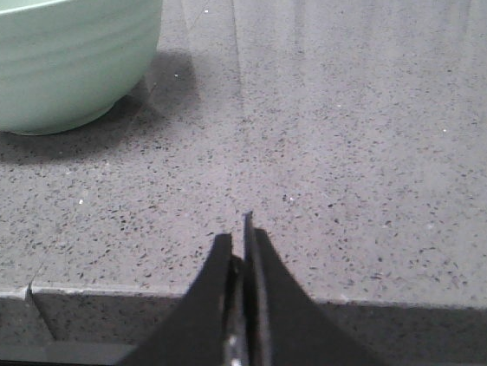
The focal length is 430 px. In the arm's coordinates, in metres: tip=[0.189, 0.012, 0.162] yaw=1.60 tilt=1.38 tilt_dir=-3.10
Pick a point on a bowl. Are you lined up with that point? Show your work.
Bowl: pixel (55, 46)
Where the gripper would land if it went straight down: below the image
Offset right in the image ≈ -0.095 m
Offset up in the image ≈ 0.141 m
Image right, in the arm's axes = (cos(yaw), sin(yaw)) = (cos(1.60), sin(1.60)) = (-0.029, 1.000)
Image up, in the arm's axes = (-sin(yaw), cos(yaw)) = (-1.000, -0.029)
Move = offset right × image right + offset up × image up = -0.095 × (-0.029, 1.000) + 0.141 × (-1.000, -0.029) = (-0.138, -0.099) m
Target = tip + move = (0.189, 0.012) + (-0.138, -0.099) = (0.051, -0.087) m
Distance to move = √((-0.138)² + (-0.099)²) = 0.170 m
Lined up (within 0.02 m)? 0.170 ≥ 0.02, so no
